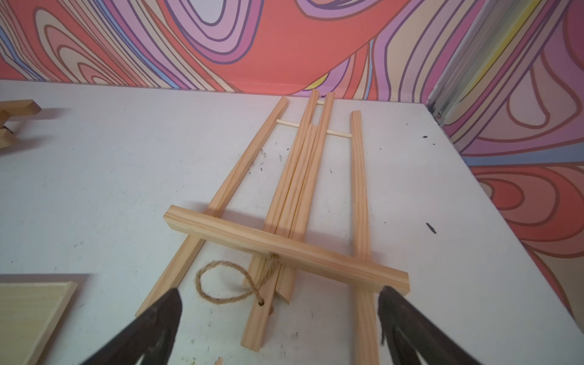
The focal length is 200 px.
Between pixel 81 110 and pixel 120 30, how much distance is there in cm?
15.5

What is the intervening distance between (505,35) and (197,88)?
0.545 m

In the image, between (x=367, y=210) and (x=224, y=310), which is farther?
(x=367, y=210)

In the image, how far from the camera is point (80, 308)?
18.2 cm

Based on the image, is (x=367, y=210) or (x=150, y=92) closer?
(x=367, y=210)

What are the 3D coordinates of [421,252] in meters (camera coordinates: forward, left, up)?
(0.224, -0.154, -0.072)

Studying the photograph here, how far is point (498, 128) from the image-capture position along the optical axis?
31.3 centimetres

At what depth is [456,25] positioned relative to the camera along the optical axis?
1.119ft

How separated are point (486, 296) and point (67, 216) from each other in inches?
17.93

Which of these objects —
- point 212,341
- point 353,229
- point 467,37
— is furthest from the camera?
point 467,37

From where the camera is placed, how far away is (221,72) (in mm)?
419

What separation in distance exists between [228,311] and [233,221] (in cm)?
8.6

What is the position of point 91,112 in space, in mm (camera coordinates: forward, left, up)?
(358, 334, 115)

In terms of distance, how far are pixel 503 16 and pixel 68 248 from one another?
0.641 meters

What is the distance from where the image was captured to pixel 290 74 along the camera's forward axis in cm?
41.4

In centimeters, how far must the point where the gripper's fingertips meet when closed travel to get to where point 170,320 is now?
4.8

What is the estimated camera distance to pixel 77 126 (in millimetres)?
334

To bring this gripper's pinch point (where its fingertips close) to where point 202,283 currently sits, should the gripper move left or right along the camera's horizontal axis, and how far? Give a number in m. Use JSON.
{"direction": "left", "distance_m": 0.078}

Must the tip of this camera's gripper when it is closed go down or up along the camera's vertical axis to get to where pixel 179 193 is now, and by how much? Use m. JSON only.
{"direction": "up", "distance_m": 0.037}

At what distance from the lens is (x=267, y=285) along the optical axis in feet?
0.621

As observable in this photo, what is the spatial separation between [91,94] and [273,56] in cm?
35.6

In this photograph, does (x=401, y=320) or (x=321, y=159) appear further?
(x=321, y=159)

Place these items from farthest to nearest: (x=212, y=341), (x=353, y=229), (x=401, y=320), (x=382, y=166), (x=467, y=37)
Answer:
(x=467, y=37) → (x=382, y=166) → (x=353, y=229) → (x=212, y=341) → (x=401, y=320)

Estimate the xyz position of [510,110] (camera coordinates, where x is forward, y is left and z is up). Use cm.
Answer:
(29.9, -33.5, 9.8)

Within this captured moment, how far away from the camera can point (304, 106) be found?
0.393m

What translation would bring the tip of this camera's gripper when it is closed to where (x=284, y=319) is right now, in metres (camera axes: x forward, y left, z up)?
(0.088, -0.002, -0.064)

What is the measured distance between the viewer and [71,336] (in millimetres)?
169
